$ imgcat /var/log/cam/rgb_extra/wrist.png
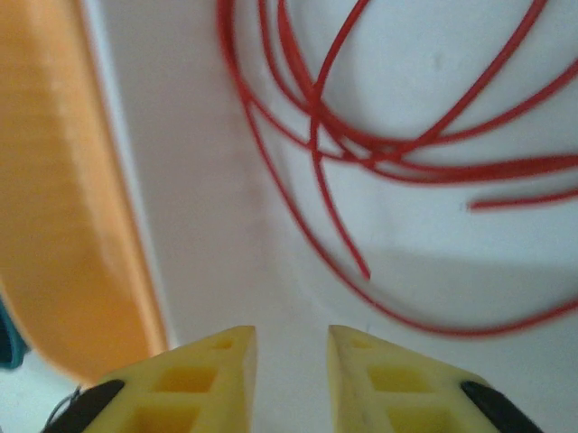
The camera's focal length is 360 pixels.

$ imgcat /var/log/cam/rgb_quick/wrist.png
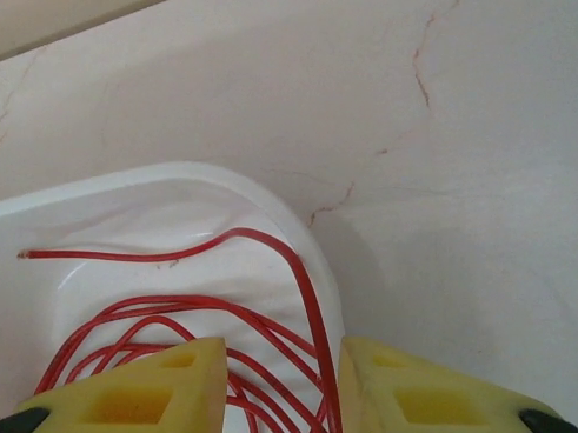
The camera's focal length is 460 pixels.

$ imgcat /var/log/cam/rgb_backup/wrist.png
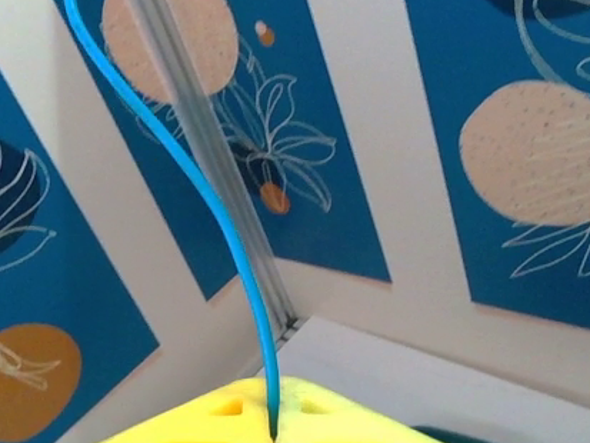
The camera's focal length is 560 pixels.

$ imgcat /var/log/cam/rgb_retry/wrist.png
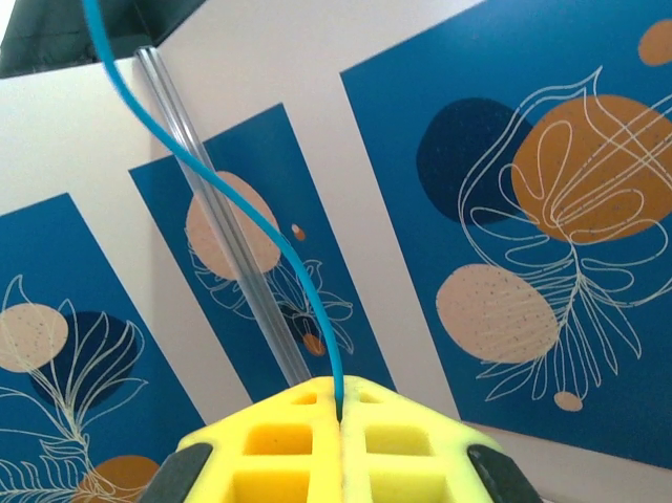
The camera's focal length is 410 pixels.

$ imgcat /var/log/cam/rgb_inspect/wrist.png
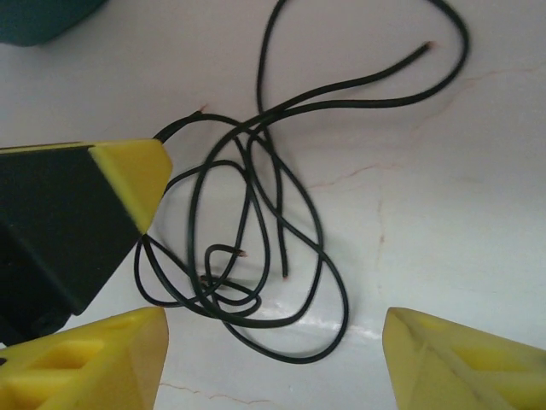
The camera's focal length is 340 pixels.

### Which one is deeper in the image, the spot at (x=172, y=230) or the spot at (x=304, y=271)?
The spot at (x=172, y=230).

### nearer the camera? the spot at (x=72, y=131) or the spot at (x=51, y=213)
The spot at (x=51, y=213).

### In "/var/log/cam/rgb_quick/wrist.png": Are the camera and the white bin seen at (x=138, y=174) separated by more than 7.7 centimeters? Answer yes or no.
Yes.

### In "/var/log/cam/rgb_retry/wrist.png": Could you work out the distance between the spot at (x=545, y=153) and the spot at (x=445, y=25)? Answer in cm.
17.9 centimeters.

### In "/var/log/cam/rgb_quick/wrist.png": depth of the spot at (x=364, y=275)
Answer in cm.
18.1 centimeters.

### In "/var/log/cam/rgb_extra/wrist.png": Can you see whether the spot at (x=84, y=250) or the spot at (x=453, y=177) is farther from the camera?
The spot at (x=84, y=250).

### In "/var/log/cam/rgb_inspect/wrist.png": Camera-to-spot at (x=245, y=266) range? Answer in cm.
19.9 centimeters.

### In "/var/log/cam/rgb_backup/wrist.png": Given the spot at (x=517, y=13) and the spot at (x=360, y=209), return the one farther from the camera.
The spot at (x=360, y=209).

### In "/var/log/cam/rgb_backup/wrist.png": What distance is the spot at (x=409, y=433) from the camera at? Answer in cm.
7.4 centimeters.

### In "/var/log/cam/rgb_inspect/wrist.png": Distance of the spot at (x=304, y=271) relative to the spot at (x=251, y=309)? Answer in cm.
4.2 centimeters.

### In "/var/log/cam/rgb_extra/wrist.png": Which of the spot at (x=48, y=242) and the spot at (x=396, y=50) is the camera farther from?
The spot at (x=48, y=242).

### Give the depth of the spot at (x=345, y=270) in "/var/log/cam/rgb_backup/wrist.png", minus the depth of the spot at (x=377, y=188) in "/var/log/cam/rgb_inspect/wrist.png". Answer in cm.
74.9 centimeters.

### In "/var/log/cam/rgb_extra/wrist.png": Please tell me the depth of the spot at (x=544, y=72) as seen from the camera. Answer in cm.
9.8 centimeters.

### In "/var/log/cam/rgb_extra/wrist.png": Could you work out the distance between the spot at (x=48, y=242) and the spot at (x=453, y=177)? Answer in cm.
23.7 centimeters.

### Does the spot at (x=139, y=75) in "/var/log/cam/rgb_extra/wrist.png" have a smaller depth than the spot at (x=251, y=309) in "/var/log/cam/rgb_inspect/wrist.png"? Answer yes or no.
Yes.

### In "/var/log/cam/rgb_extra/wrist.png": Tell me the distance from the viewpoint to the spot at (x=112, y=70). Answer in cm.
10.0 centimeters.

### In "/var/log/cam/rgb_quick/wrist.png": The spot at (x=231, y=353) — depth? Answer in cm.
18.9 centimeters.

